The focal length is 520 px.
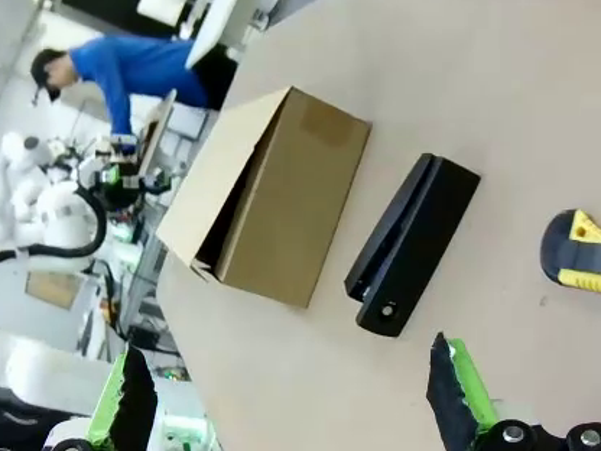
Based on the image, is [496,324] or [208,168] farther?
[208,168]

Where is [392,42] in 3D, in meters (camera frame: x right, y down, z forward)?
(0.093, -0.182, 0.500)

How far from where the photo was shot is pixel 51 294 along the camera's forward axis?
3.07 meters

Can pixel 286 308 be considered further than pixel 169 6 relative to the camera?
No

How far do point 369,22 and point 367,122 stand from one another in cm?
15.5

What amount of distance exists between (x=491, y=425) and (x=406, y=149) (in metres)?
0.33

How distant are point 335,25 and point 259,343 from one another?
0.42m

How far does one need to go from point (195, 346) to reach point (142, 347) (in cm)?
171.7

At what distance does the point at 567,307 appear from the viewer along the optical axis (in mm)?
235

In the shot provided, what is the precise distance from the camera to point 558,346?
23.1 cm

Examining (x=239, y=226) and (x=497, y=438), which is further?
(x=239, y=226)

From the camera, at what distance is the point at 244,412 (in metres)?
0.52

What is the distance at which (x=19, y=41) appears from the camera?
5.16m

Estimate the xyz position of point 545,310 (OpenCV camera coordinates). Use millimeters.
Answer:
(125, 44, 246)

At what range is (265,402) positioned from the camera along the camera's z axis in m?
0.49

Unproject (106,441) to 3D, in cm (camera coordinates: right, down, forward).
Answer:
(-4.7, 5.3, 11.5)

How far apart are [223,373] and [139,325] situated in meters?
1.92

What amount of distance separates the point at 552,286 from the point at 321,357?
0.740 ft

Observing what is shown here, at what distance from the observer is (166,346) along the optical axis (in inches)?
93.84

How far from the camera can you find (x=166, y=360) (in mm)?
2543

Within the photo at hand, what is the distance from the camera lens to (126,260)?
7.748 ft

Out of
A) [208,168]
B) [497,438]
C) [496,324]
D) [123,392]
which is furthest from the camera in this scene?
[208,168]

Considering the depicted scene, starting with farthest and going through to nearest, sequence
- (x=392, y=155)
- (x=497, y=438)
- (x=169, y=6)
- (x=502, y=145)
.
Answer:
(x=169, y=6)
(x=392, y=155)
(x=502, y=145)
(x=497, y=438)
